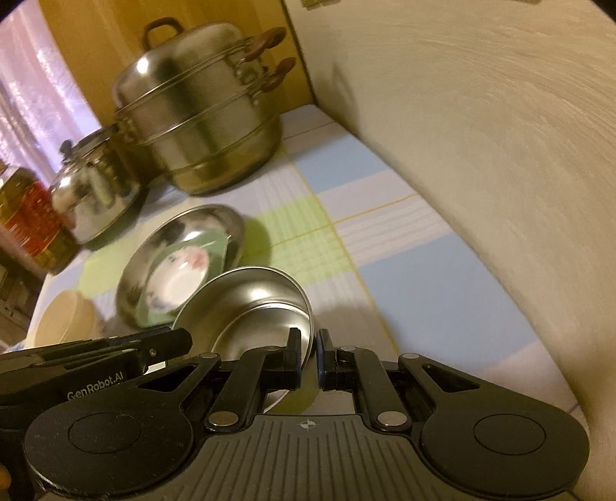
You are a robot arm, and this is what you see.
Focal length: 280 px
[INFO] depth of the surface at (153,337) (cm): 16.1
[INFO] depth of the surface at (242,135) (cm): 41.9
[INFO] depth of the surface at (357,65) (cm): 34.1
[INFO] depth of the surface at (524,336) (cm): 19.6
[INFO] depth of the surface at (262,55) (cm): 51.6
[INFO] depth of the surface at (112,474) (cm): 3.2
